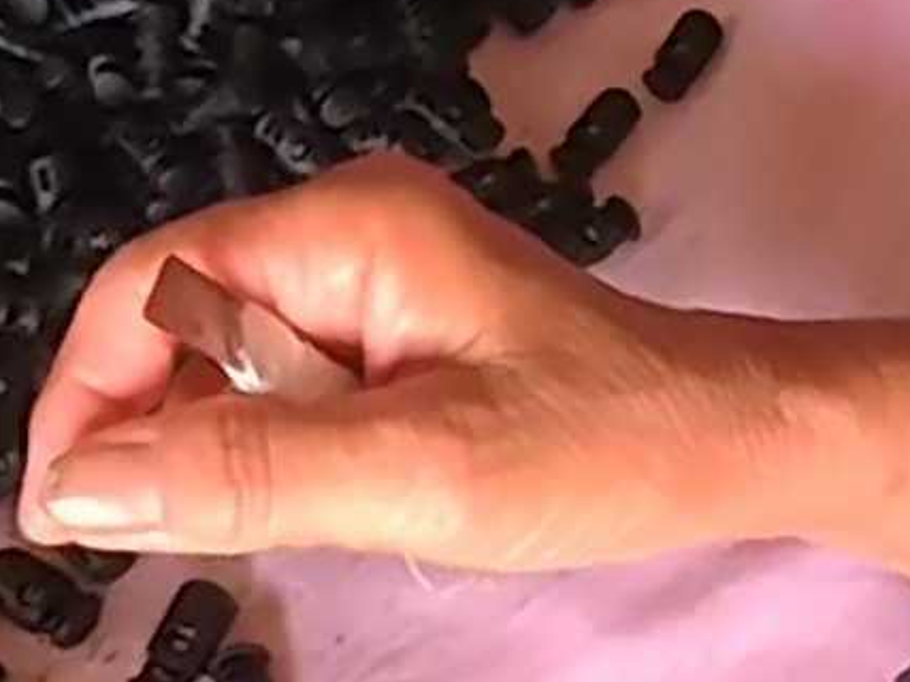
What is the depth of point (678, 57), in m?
0.43
